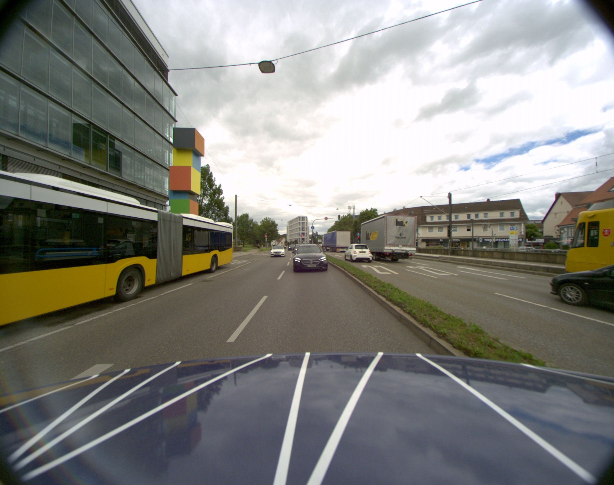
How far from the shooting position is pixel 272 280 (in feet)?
32.0

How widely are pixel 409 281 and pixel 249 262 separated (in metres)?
14.4

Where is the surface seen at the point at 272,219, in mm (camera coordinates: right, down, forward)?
(-10378, -7337, 61942)

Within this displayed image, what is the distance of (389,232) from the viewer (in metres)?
15.8

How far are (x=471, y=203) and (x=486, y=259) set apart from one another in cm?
4333

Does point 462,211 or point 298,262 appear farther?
point 462,211

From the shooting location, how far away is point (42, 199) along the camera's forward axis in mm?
4068

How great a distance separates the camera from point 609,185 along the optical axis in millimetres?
30569

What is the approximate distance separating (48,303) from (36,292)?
34 cm

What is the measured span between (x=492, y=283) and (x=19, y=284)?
1405cm

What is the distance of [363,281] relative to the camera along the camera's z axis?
801 centimetres

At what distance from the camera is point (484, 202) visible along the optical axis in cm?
5362

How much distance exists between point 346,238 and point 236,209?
70.2 ft

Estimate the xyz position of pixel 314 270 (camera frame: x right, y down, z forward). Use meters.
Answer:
(0.32, 1.34, 11.17)

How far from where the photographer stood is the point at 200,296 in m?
7.27

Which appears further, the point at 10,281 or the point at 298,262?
the point at 298,262

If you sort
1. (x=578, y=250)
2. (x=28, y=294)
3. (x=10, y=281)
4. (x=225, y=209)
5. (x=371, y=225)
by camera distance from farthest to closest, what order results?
(x=225, y=209) → (x=371, y=225) → (x=578, y=250) → (x=28, y=294) → (x=10, y=281)

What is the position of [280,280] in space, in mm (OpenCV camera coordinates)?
(-1281, 1653, 10042)

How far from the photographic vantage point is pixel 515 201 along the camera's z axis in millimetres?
50610

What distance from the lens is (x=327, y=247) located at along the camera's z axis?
4819cm

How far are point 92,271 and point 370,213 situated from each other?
2303 inches

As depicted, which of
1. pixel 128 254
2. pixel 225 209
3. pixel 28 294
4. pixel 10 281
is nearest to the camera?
pixel 10 281

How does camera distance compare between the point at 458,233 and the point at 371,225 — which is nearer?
the point at 371,225
